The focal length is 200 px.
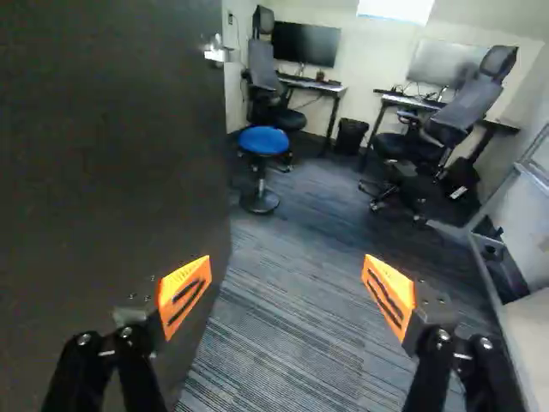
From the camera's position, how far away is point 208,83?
621mm

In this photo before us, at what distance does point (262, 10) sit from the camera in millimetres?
1634

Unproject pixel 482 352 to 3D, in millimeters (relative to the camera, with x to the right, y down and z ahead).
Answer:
(95, 65, 93)

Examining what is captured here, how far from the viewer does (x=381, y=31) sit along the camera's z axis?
2.127 meters

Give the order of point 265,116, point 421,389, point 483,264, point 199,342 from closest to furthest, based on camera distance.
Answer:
point 421,389
point 199,342
point 483,264
point 265,116

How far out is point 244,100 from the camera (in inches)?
105.15

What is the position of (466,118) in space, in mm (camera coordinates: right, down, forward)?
(1276, -660, 1388)

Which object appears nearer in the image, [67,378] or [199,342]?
[67,378]

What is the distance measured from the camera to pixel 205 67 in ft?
1.936

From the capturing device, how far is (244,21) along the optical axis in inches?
84.43

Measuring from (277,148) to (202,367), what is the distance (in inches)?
45.98

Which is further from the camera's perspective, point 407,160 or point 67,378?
point 407,160

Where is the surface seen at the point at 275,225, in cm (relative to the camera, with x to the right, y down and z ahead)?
(-4.4, 8.2, 152.1)

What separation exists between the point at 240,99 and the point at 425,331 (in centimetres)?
298.8

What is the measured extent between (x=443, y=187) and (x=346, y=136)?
4.128 ft

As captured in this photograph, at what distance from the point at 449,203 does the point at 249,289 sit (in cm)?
217.8

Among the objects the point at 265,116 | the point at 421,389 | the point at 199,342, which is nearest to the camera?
the point at 421,389

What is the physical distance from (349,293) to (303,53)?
8.807ft

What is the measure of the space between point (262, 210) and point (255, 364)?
37.27 inches

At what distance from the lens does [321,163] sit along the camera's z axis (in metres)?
2.462

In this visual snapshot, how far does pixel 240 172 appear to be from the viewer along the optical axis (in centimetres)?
204.3

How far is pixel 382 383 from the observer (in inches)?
33.14
